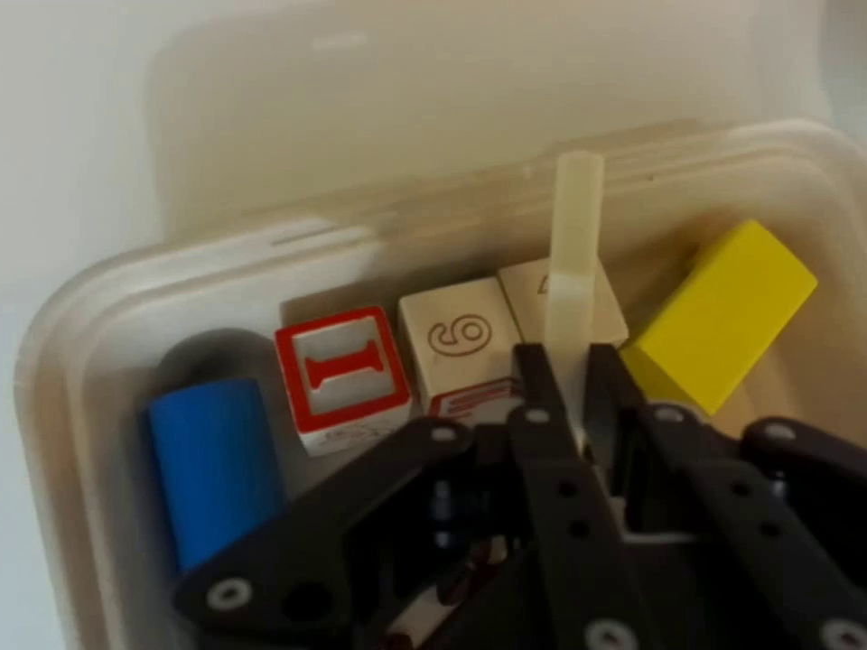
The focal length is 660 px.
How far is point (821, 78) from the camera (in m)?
0.267
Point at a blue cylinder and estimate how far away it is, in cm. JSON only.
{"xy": [221, 481], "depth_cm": 16.3}
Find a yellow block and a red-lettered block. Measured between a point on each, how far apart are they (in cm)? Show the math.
Yellow block: at (691, 357), depth ≈ 18.9 cm
Red-lettered block: at (346, 385), depth ≈ 17.8 cm
Offset across the image ≈ 9.7 cm
Depth offset = 18.9 − 17.8 = 1.1 cm
Straight-line distance = √(offset across the image² + depth offset²) = √(9.7² + 1.1²) = 9.8 cm
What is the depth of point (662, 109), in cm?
25.1
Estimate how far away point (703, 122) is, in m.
0.253
